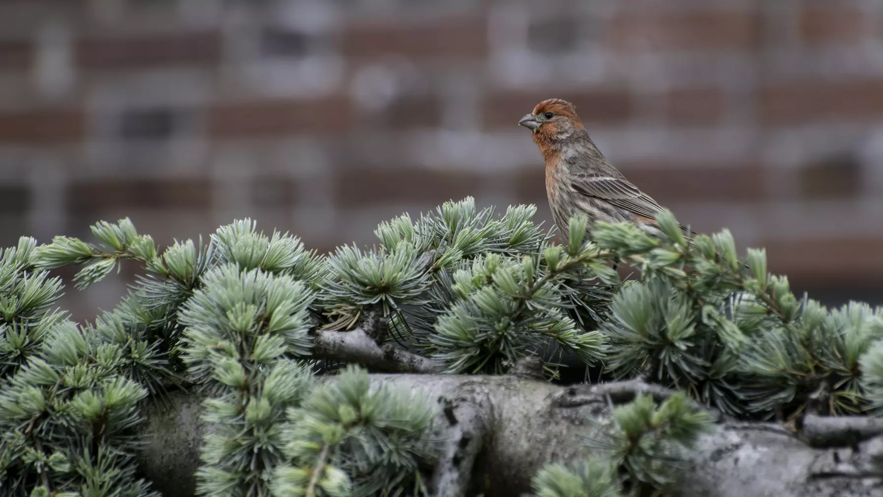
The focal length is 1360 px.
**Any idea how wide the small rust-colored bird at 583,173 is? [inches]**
2 inches.

